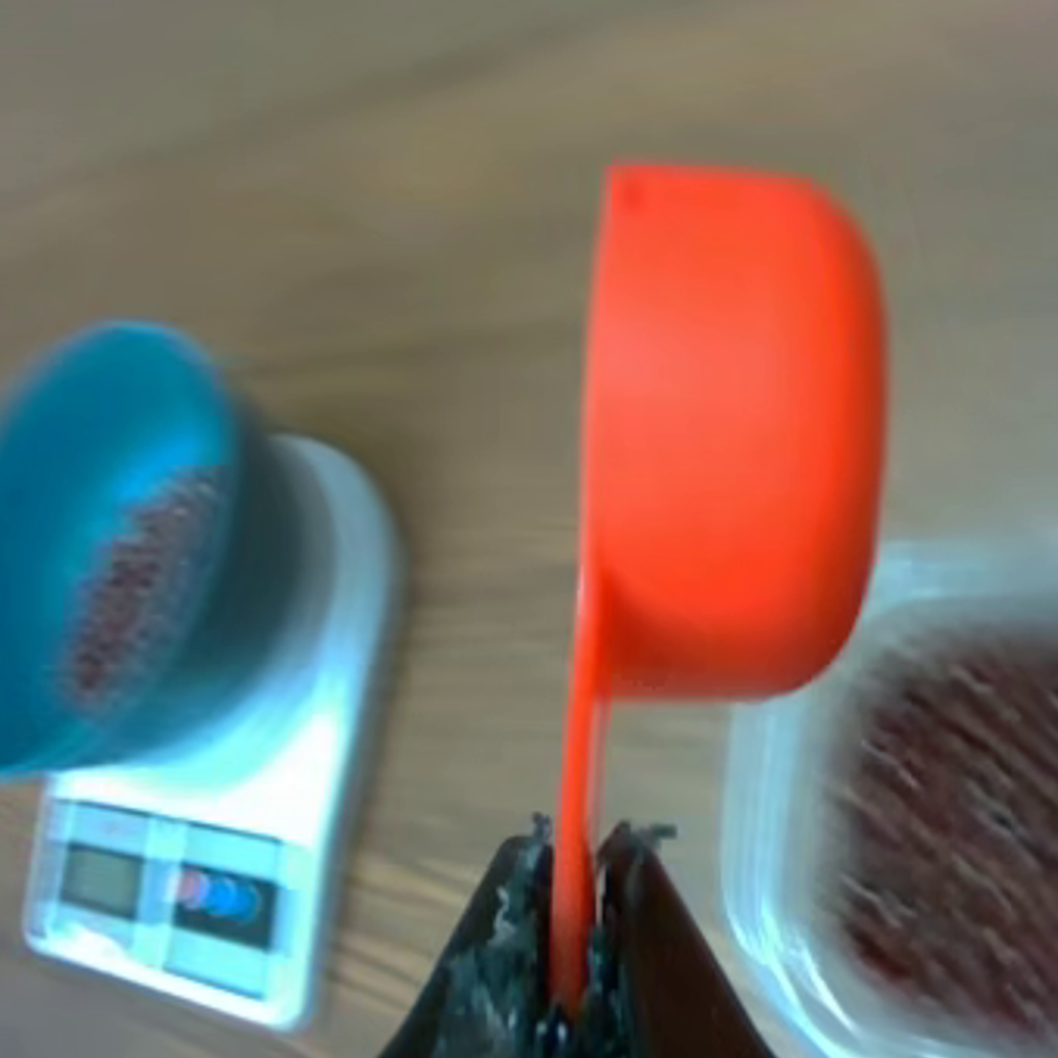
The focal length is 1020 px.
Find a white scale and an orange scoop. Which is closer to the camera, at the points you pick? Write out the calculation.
White scale: at (185, 869), depth ≈ 38.3 cm
Orange scoop: at (731, 360), depth ≈ 9.4 cm
Depths: 9.4 < 38.3
Closer to the camera: orange scoop
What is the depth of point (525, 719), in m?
0.355
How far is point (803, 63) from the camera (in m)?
0.392
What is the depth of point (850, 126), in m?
0.371
